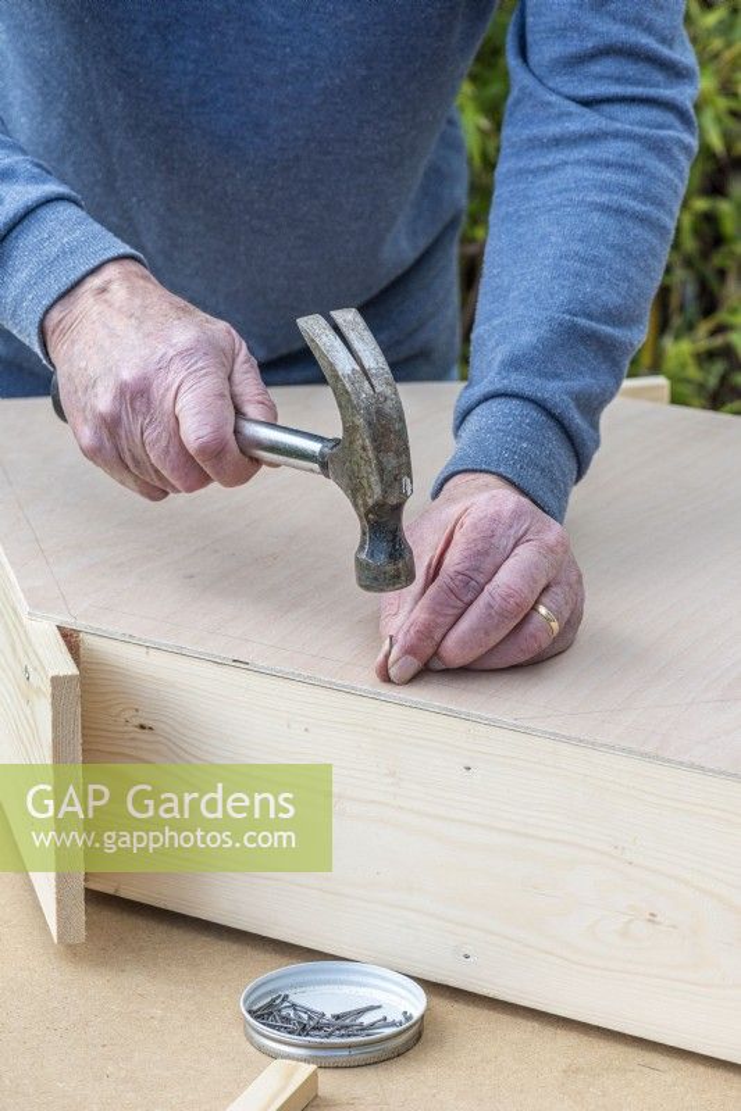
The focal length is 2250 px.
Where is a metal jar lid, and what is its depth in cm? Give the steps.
Position in the image: (331, 1003)
Endpoints: (242, 1011), (423, 1014)
Size in the image = sqrt((423 - 242)^2 + (1014 - 1011)^2) = 181 px
Physical size ≈ 8.4 cm
Distance = focal length * physical size / size in the image = 2250 * 8.4 / 181 = 104.4 cm
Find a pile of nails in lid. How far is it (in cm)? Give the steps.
Position in the image: (321, 1021)
Endpoints: (248, 1013), (410, 1021)
Size in the image = sqrt((410 - 248)^2 + (1021 - 1013)^2) = 162 px
Physical size ≈ 7.4 cm
Distance = focal length * physical size / size in the image = 2250 * 7.4 / 162 = 102.8 cm
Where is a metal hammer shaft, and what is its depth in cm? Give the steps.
Position in the image: (263, 440)
Endpoints: (52, 396), (327, 454)
Size in the image = sqrt((327 - 52)^2 + (454 - 396)^2) = 281 px
Physical size ≈ 14.1 cm
Distance = focal length * physical size / size in the image = 2250 * 14.1 / 281 = 112.9 cm
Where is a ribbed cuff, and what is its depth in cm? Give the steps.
Position in the image: (516, 452)
Endpoints: (460, 427), (576, 478)
Size in the image = sqrt((576 - 460)^2 + (478 - 427)^2) = 127 px
Physical size ≈ 6.7 cm
Distance = focal length * physical size / size in the image = 2250 * 6.7 / 127 = 118.7 cm
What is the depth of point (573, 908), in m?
1.042
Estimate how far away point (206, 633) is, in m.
1.131
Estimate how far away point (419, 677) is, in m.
1.092
